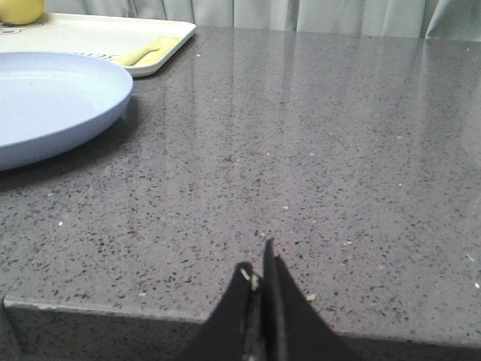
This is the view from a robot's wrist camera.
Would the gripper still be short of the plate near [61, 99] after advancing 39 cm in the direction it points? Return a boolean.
false
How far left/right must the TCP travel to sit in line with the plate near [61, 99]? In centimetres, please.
left 18.6
